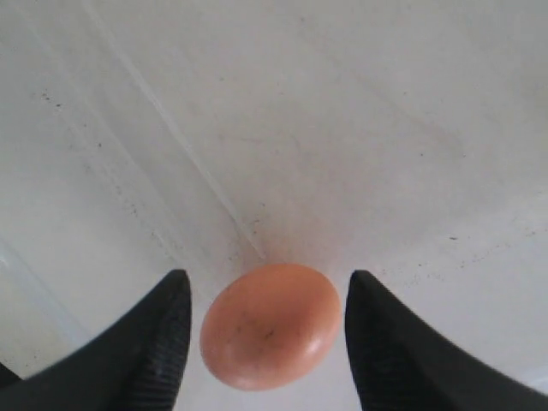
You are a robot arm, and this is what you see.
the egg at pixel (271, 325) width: 53 millimeters
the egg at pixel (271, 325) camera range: 140 millimeters
